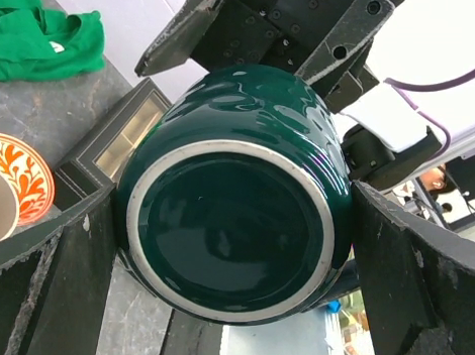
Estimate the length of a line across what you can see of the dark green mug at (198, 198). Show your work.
Real span: about 7.4 cm
Opposite edges: (118, 205), (348, 186)
Apparent span = sqrt((348 - 118)^2 + (205 - 186)^2) = 231 px
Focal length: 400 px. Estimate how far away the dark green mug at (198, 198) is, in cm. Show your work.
Depth = focal length * real span / apparent span = 400 * 7.4 / 231 = 12.8 cm
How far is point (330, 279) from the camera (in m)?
0.127
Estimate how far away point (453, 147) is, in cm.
93.4
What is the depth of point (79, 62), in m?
0.707
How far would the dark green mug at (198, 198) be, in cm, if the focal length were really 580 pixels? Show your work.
Depth = focal length * real span / apparent span = 580 * 7.4 / 231 = 18.6 cm
